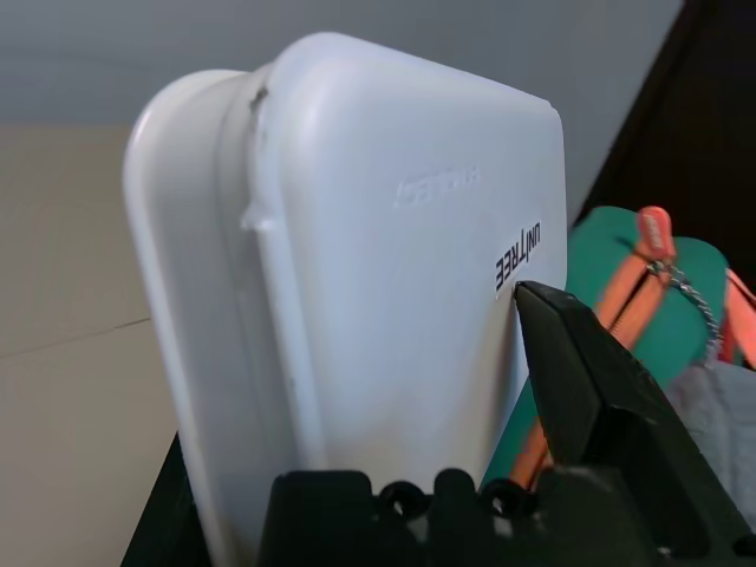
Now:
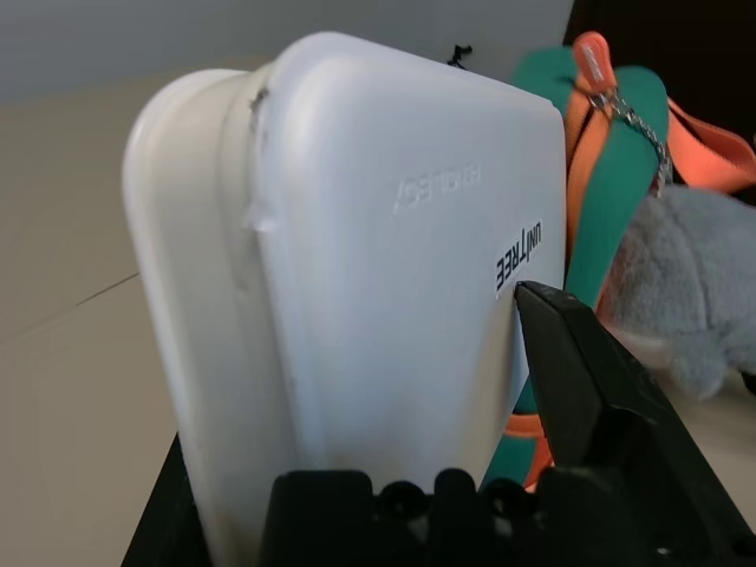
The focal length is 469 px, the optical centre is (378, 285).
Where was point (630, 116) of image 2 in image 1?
[684, 286]
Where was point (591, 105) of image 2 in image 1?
[649, 268]
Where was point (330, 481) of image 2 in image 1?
on the gripper
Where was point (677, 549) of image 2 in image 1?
on the gripper
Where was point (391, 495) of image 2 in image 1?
on the gripper
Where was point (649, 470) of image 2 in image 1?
on the gripper
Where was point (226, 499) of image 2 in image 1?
moved
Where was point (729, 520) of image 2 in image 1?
on the gripper
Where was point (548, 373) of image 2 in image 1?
on the gripper
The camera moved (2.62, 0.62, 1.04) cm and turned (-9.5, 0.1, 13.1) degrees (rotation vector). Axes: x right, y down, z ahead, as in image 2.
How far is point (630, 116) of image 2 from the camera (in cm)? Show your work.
Match in image 1: (684, 286)
Lens distortion: small
With the camera's turn undone = (684, 286) rotated by (9.5, -0.1, -13.1) degrees = (674, 137)
Disparity in x = 674 − 630 = 44 px
Pixels from centre = 674 − 378 = 296 px
Depth = (focal length × move right − pixels from centre × move ahead) ÷ disparity = (469 × 2.62 − 296 × 1.04) ÷ 44 = (1228.78 − 307.84) ÷ 44 = 920.94 ÷ 44 = 20.9 cm
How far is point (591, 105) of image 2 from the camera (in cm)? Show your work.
Match in image 1: (649, 268)
Lens distortion: small
With the camera's turn undone = (649, 268) rotated by (9.5, -0.1, -13.1) degrees = (636, 126)
Disparity in x = 636 − 591 = 45 px
Pixels from centre = 636 − 378 = 258 px
Depth = (focal length × move right − pixels from centre × move ahead) ÷ disparity = (469 × 2.62 − 258 × 1.04) ÷ 45 = (1228.78 − 268.32) ÷ 45 = 960.46 ÷ 45 = 21.3 cm
